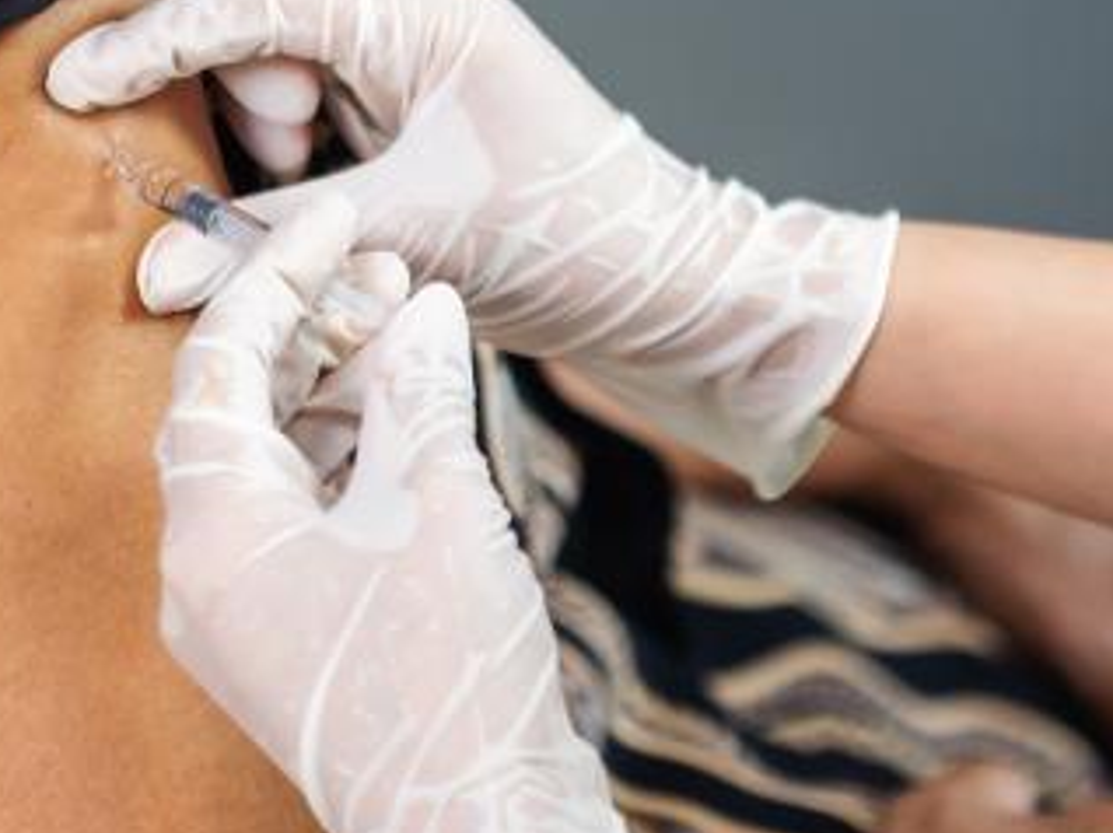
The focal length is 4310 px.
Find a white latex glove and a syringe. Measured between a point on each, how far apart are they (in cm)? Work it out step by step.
White latex glove: at (505, 183), depth ≈ 101.5 cm
Syringe: at (246, 232), depth ≈ 93.1 cm
Difference in the image plane ≈ 5.3 cm
Depth difference = 101.5 − 93.1 = 8.4 cm
Total distance = √(difference in the image plane² + depth difference²) = √(5.3² + 8.4²) = 9.9 cm
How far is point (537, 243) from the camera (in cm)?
101.9
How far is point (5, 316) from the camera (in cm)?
91.1
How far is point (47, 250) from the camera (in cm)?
92.0
